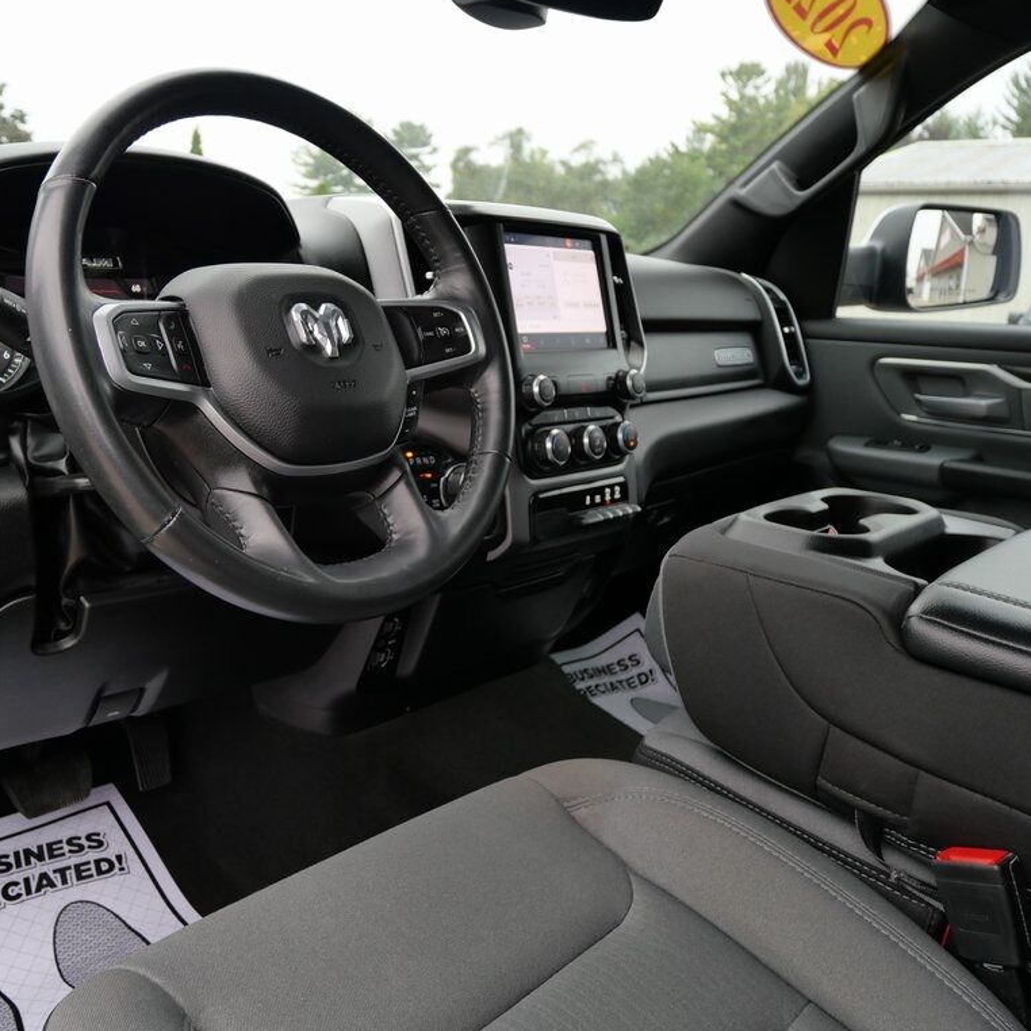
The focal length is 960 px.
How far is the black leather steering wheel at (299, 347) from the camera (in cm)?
68.0
